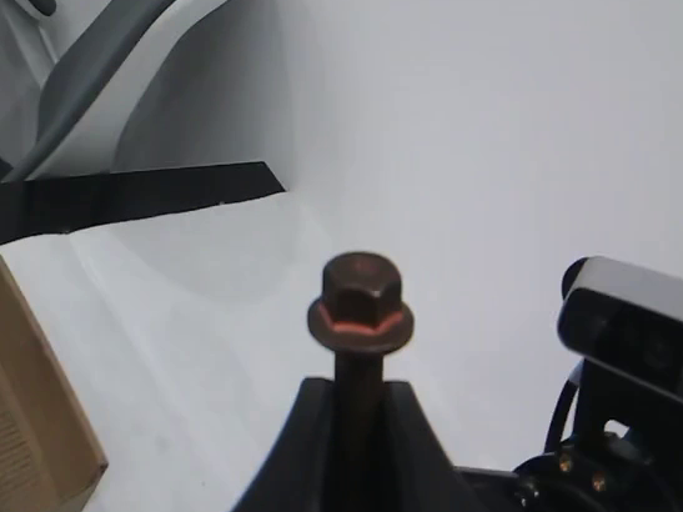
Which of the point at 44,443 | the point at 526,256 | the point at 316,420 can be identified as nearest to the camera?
the point at 316,420

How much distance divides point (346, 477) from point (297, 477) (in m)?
0.021

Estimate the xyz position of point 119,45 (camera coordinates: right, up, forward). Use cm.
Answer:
(-16.4, 15.5, 45.7)

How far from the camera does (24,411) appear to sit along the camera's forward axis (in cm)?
37.5

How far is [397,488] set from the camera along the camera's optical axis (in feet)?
0.297

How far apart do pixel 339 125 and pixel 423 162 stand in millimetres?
101

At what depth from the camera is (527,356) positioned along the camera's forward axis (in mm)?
515

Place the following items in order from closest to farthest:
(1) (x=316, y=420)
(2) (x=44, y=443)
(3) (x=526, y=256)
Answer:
(1) (x=316, y=420), (2) (x=44, y=443), (3) (x=526, y=256)

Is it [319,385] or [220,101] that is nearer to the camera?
[319,385]

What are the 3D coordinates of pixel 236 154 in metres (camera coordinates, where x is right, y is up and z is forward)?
(-0.116, 0.113, 0.684)

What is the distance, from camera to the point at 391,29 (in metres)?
0.549

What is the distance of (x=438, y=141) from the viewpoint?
0.538m

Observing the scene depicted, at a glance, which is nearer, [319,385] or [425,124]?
[319,385]

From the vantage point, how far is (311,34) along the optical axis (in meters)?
0.600

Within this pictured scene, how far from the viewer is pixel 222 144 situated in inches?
27.30

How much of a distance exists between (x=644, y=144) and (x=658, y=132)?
0.45 inches

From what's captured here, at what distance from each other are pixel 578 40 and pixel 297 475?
0.454 m

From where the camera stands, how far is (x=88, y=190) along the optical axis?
53.0 cm

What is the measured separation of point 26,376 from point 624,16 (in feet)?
1.511

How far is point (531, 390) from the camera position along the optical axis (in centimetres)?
51.7

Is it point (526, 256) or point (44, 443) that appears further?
point (526, 256)

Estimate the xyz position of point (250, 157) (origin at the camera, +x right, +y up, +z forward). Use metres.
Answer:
(-0.100, 0.107, 0.674)

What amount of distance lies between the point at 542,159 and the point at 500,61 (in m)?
0.086
